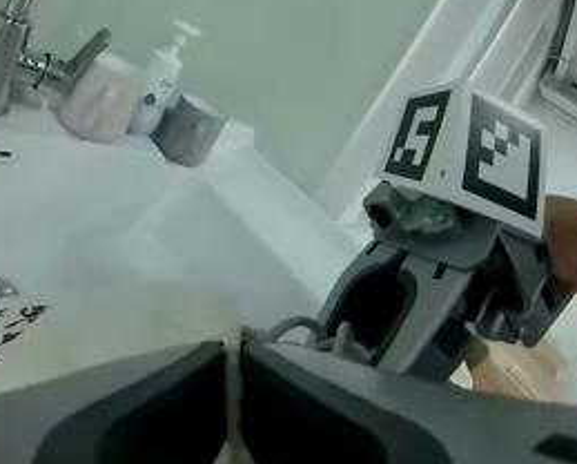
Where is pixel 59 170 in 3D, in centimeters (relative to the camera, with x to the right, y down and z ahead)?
(-26.0, -6.5, 32.3)

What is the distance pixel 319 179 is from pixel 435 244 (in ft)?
4.403

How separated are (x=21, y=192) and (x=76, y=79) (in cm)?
14.5

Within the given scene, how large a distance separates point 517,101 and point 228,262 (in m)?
3.497

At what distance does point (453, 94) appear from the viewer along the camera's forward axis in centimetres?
15.8

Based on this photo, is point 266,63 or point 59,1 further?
point 266,63

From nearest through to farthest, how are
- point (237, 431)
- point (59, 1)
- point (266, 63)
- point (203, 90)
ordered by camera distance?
point (237, 431)
point (59, 1)
point (203, 90)
point (266, 63)

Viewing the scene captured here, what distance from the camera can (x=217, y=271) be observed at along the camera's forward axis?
0.461 m

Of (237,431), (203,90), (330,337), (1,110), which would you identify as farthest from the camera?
(203,90)

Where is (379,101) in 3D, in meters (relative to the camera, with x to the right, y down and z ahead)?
(0.411, -0.554, 1.399)

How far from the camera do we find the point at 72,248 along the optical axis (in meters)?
0.378

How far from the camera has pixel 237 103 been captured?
81.1 centimetres

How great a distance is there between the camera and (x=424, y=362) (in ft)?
0.544

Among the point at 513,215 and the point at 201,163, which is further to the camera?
the point at 201,163

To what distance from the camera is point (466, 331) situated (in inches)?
6.78

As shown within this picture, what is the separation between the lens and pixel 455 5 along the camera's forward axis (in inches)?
46.78

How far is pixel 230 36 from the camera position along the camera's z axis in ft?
2.141

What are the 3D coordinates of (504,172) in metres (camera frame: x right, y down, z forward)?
(0.106, -0.026, 0.154)

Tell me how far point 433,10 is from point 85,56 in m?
1.445

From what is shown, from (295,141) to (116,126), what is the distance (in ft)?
2.776

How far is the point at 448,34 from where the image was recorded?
48.03 inches

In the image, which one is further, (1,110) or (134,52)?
(134,52)

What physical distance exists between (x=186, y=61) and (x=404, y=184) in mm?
607
